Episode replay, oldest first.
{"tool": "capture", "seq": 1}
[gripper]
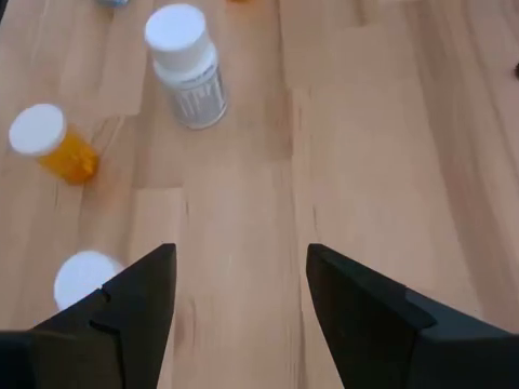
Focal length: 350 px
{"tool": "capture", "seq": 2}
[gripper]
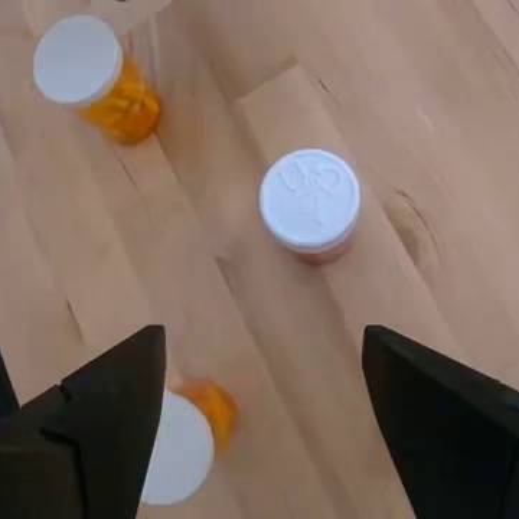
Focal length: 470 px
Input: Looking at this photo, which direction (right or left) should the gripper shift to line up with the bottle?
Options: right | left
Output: left
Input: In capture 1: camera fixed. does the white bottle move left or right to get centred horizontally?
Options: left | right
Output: right
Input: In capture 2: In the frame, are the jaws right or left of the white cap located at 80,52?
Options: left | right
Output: right
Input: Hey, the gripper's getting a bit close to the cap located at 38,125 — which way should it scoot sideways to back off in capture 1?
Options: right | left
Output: right
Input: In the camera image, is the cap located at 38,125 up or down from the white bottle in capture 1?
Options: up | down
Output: down
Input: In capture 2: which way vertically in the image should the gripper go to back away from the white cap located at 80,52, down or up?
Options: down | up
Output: down
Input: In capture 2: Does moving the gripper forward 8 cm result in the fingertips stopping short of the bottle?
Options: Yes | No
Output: Yes
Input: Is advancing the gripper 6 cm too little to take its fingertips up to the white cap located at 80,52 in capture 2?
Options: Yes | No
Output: Yes
